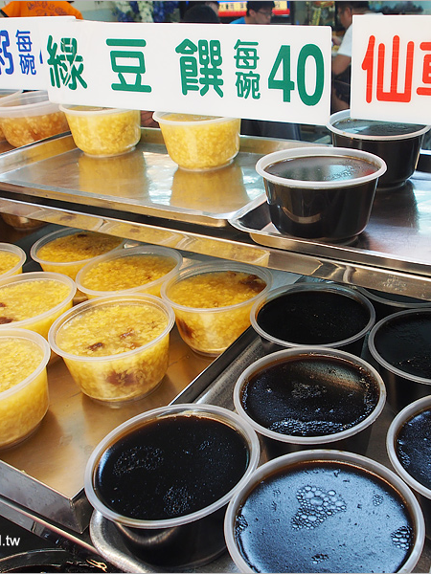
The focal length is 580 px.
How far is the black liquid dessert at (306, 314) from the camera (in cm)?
68.4
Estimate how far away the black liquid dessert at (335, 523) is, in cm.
46.7
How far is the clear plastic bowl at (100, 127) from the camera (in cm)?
81.7
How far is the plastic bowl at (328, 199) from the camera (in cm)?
53.9
